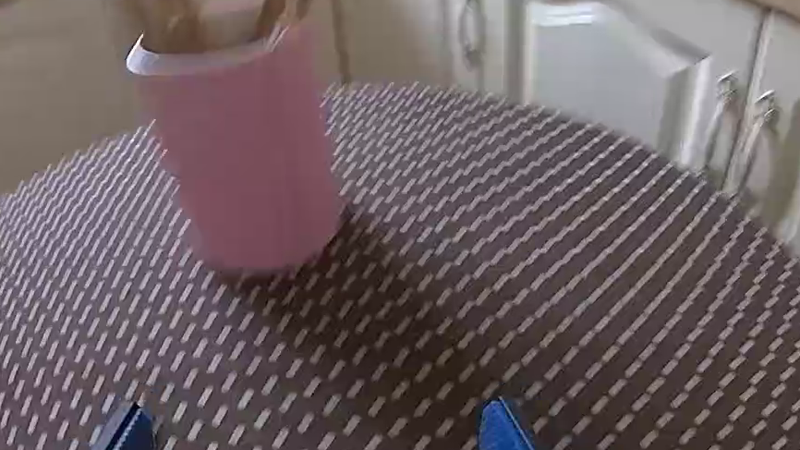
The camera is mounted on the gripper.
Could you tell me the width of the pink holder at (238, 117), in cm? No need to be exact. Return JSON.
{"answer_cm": 7}
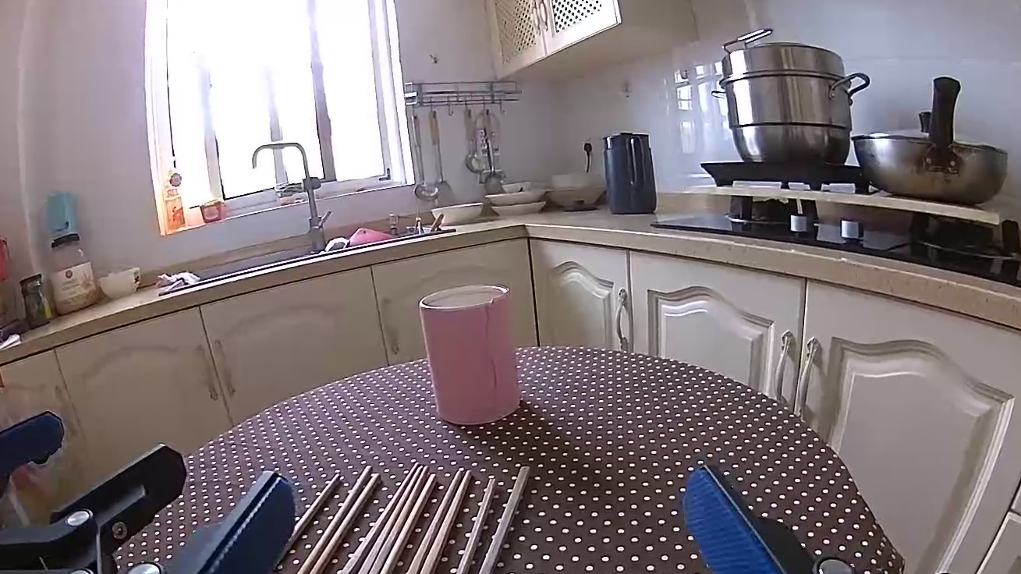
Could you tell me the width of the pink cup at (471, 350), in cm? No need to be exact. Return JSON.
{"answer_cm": 8}
